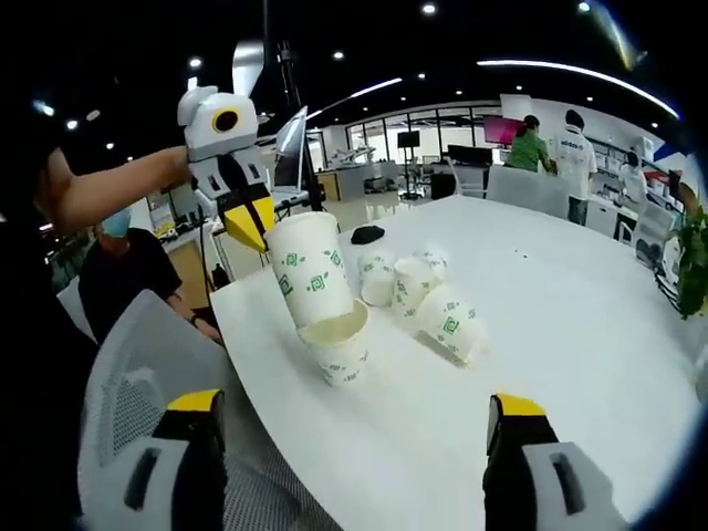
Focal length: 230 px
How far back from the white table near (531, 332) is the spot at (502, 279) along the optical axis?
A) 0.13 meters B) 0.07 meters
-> A
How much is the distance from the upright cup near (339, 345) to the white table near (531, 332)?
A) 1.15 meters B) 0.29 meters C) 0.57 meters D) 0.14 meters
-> B
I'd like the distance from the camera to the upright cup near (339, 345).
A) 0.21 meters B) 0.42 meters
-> A
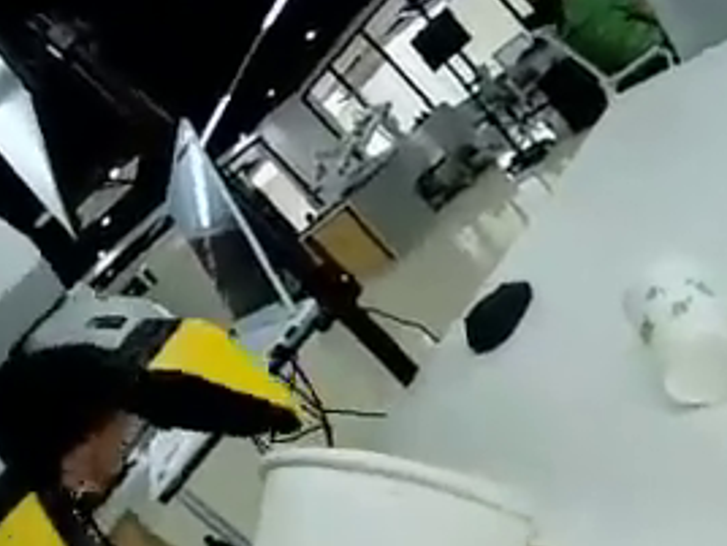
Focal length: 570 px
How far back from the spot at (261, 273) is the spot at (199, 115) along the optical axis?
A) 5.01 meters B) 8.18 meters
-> A
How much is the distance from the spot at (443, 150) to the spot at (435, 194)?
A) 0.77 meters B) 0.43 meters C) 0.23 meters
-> B
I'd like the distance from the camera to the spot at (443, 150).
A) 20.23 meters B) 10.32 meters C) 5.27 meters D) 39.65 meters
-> C
